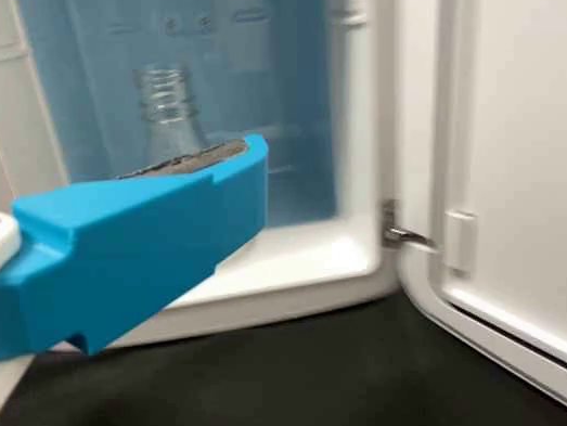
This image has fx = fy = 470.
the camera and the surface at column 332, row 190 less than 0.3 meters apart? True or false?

false

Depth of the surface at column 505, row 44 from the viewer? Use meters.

I'd estimate 0.217 meters.

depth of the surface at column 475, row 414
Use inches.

9.6 inches from the camera.

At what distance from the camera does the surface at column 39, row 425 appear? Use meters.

I'd say 0.269 meters.

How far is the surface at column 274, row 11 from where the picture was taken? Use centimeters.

43.2 centimeters, roughly.

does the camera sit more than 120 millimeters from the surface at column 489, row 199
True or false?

true

